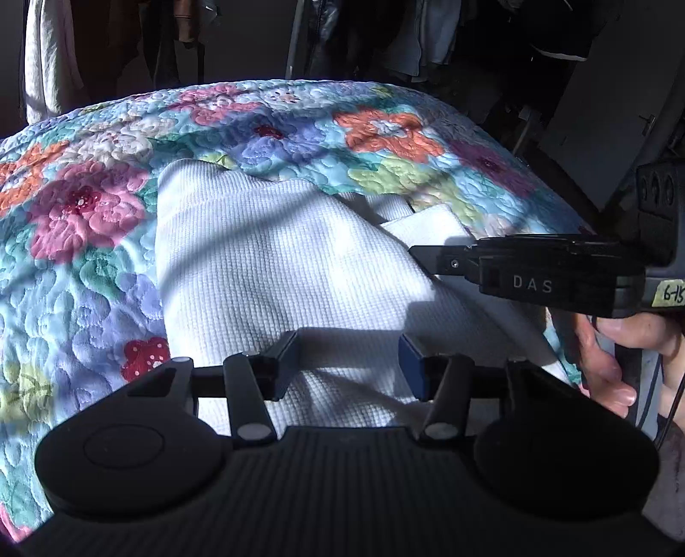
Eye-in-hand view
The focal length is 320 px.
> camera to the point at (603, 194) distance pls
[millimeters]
approximately 1992 mm
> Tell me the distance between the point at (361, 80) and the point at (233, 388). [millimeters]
approximately 993 mm
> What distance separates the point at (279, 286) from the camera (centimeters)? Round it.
approximately 18 cm
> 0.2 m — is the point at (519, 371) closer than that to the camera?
yep
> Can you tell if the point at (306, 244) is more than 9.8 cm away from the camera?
yep
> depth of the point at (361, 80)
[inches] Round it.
approximately 34 in
